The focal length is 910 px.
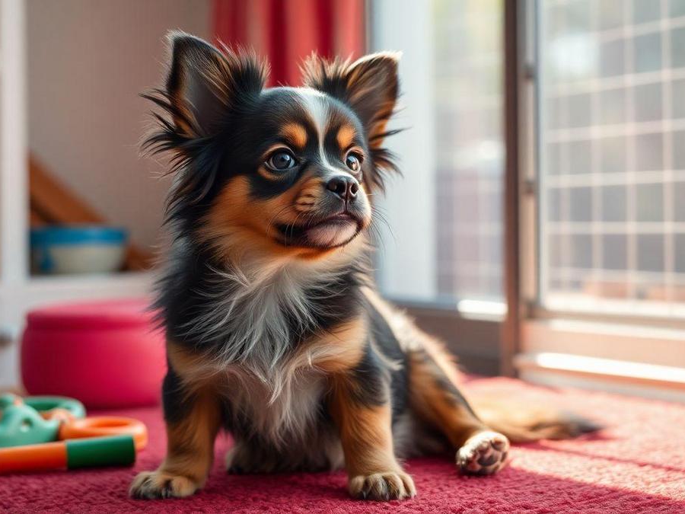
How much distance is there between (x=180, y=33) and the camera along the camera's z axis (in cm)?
158

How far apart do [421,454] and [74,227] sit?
7.05 feet

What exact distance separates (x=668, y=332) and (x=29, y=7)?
3005 millimetres

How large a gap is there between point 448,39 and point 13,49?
292cm

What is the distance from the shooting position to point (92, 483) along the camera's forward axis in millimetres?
1719

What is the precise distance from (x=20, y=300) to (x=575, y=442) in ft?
6.92

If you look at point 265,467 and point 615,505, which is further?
point 265,467

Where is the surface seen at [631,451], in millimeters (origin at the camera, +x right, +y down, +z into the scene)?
(621, 417, 1954)

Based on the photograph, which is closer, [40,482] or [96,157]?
[40,482]

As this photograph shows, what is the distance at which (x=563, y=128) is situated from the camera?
146 inches

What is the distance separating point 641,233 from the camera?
3.45m

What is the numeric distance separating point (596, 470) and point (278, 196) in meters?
0.84

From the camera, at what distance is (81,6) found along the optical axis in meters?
4.10

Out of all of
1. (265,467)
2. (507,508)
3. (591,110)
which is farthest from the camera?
(591,110)

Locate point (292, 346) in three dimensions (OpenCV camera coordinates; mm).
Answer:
(-86, 156, 1568)

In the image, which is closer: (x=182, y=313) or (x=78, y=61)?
(x=182, y=313)

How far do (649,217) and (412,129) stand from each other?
1185 mm

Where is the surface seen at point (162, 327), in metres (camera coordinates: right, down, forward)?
(-0.33, 0.13, 1.67)

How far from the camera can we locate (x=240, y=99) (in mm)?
1613

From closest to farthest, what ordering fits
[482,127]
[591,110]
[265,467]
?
[265,467] < [591,110] < [482,127]

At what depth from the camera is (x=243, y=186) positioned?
155 cm

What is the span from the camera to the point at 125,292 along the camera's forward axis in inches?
139

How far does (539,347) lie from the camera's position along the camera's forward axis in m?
2.90
